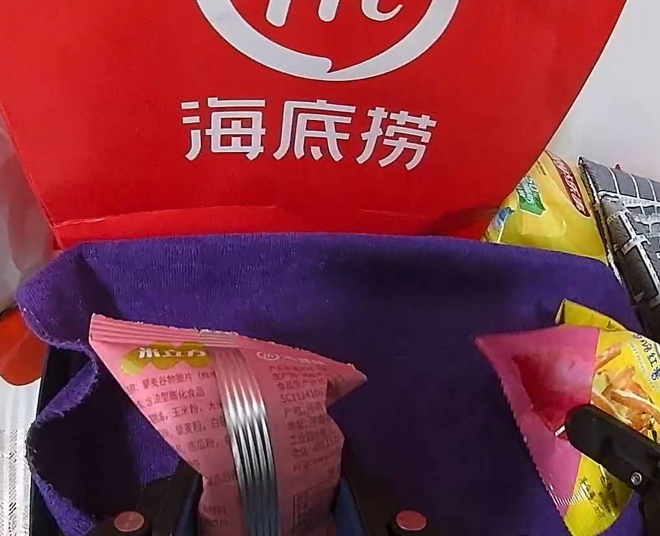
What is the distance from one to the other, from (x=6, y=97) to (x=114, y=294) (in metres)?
0.10

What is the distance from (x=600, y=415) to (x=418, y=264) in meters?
0.11

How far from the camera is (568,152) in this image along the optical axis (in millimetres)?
308

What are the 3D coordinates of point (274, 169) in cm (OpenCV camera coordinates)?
(-2.1, -4.0, 15.4)

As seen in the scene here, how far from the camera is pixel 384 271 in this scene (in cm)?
19.6

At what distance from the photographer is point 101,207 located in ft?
0.48

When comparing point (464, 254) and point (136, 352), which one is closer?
point (136, 352)

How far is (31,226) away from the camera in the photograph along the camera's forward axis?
0.16m

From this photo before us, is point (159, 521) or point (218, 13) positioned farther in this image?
point (218, 13)

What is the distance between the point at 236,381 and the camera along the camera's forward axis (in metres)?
0.08

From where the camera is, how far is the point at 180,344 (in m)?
0.09

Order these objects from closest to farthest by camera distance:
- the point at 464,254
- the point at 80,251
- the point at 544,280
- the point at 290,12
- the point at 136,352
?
the point at 136,352, the point at 290,12, the point at 80,251, the point at 464,254, the point at 544,280

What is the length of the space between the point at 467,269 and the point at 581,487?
0.406ft

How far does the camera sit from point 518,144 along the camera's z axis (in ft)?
0.53

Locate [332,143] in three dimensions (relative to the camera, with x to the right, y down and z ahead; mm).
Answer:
(2, -49, 149)

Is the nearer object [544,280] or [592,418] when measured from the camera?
[592,418]

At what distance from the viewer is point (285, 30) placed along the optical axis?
0.11 metres

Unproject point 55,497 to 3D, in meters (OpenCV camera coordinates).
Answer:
(-0.087, 0.071, 0.088)

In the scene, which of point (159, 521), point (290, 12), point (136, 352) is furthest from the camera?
point (290, 12)

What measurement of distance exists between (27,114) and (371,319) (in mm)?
175

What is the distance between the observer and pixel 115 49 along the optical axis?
0.10m

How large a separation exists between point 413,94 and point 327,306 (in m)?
0.11

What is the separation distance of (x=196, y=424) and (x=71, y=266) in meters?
0.11
